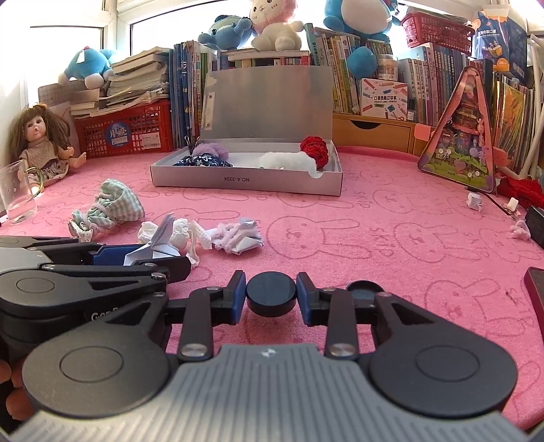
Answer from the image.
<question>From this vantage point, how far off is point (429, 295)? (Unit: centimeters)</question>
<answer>Roughly 17.1 centimeters.</answer>
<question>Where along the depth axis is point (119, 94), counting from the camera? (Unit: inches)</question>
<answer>It's about 20.1 inches away.</answer>
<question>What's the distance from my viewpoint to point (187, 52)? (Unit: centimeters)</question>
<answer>I'd say 51.6 centimeters.</answer>
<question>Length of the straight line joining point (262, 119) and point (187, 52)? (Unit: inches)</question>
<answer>It comes to 10.6 inches.</answer>
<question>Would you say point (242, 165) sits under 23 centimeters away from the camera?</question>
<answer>no</answer>
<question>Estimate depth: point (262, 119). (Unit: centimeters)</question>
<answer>Estimated at 56.0 centimeters.</answer>
